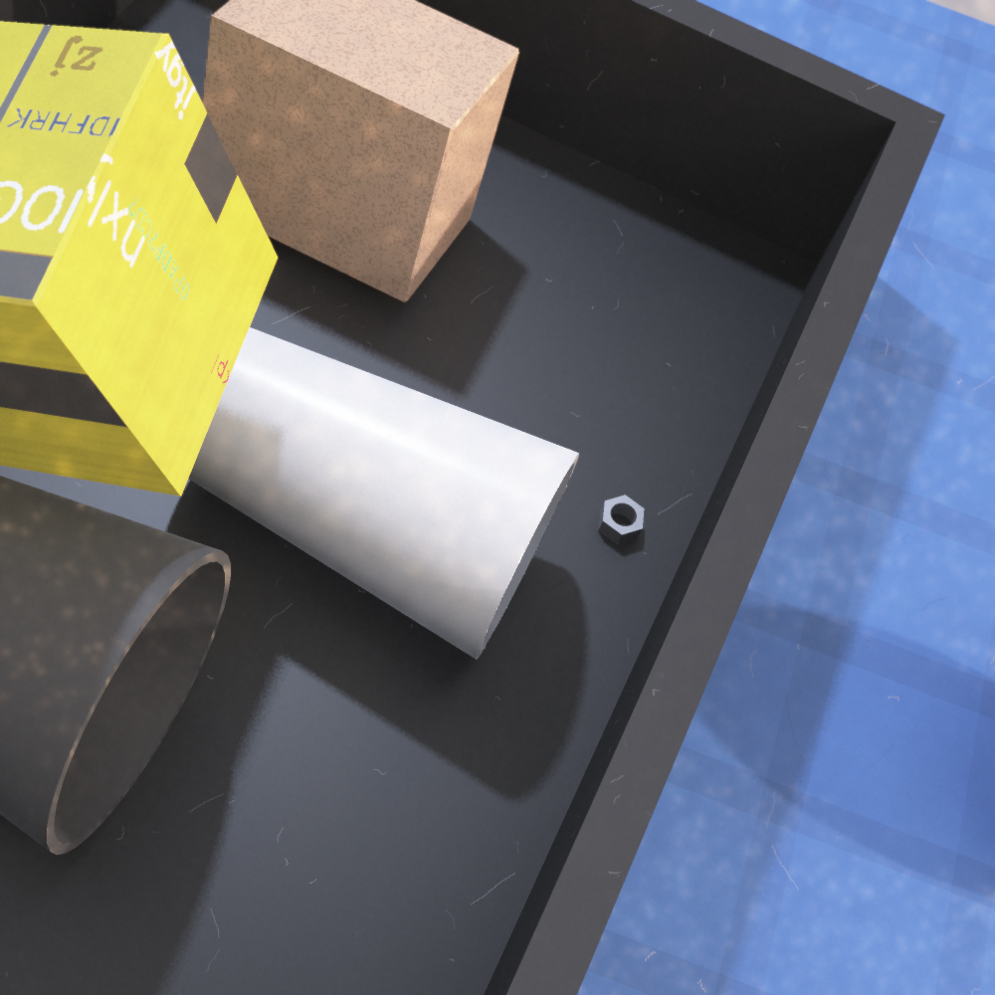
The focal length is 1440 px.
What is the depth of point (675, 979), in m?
0.391
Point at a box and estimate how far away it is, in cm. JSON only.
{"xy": [357, 126], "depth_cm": 43.8}
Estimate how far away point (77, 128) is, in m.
0.292
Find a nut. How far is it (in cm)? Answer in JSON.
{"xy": [625, 509], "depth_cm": 45.8}
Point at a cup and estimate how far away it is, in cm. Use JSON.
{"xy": [384, 484], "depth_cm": 38.4}
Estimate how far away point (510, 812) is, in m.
0.404
